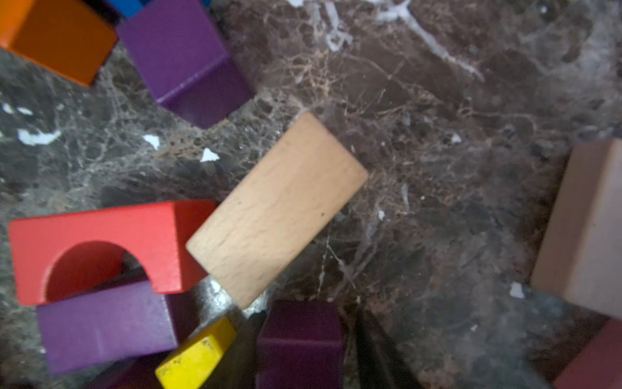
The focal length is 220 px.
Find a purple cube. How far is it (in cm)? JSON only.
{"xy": [195, 81], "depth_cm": 7.3}
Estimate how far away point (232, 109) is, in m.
0.098
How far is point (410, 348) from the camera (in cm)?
9.8
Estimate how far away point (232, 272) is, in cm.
7.3
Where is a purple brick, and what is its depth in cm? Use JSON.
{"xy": [117, 323], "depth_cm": 9.1}
